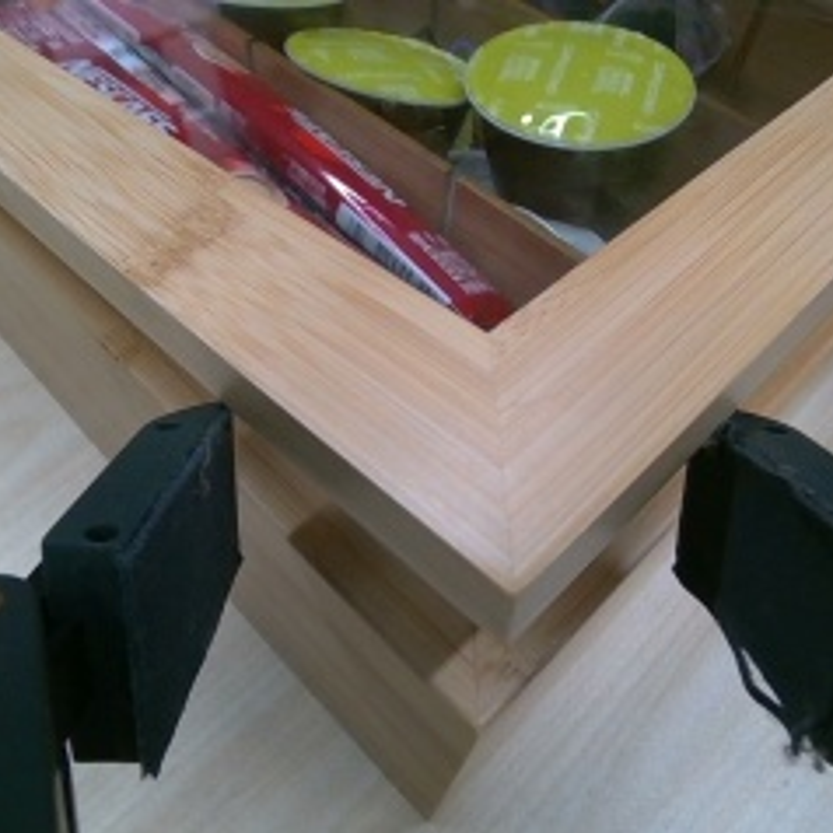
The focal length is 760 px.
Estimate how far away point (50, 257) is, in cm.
13.6
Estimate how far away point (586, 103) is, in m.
0.17
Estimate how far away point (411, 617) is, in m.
0.09
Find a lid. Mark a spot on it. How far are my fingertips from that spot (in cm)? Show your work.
Where the fingertips would meet: pixel (463, 470), depth ≈ 11.4 cm
Lid: pixel (575, 85), depth ≈ 17.4 cm
Ahead = object depth - fingertip depth = 17.4 - 11.4 = 6.0 cm
Right of the fingertips ≈ 3.1 cm
Down from the fingertips ≈ -8.4 cm
Total distance = √(ahead² + right² + down²) = √(6.0² + 3.1² + (-8.4)²) = 10.8 cm
